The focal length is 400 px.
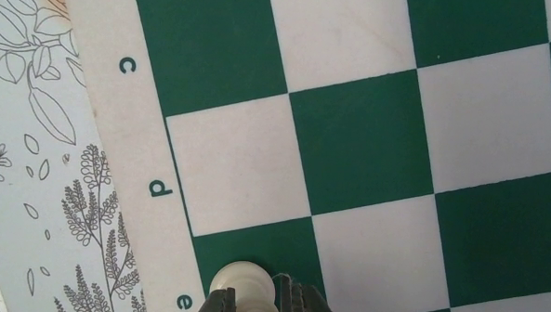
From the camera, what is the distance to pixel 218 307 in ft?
0.25

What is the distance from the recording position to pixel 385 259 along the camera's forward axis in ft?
0.40

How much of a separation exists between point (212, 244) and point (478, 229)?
81 mm

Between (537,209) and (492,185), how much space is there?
16 mm

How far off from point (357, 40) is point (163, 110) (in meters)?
0.06

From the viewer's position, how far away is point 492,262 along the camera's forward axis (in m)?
0.12

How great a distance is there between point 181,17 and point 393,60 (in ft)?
0.20

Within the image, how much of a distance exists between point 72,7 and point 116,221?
65 millimetres

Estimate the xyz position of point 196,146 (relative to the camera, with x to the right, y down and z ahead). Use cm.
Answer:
(-2.4, -0.3, 11.8)

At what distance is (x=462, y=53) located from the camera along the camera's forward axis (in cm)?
11.6

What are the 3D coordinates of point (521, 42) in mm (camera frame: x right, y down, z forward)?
(69, -32, 115)

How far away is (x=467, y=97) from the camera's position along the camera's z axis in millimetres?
117

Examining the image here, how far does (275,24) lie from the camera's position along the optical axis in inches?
4.50

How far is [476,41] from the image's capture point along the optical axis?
0.12m

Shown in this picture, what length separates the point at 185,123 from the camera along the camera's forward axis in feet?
0.39

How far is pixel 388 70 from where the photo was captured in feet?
0.38

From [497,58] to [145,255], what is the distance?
119 mm

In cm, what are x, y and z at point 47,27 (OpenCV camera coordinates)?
(-6.7, -3.8, 11.5)
